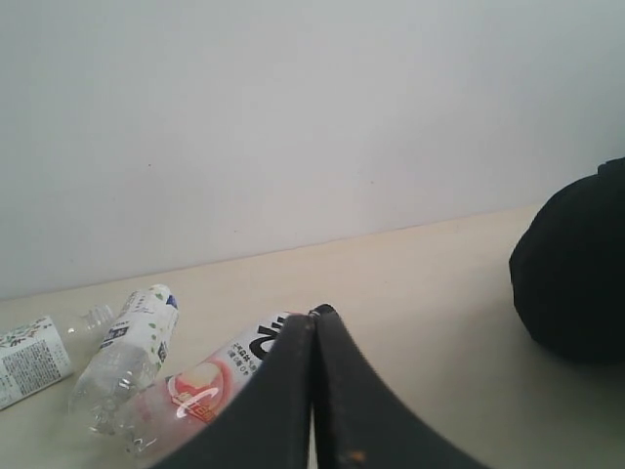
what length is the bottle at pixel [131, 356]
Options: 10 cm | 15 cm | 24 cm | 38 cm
15 cm
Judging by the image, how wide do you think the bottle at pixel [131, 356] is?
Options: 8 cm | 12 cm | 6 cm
6 cm
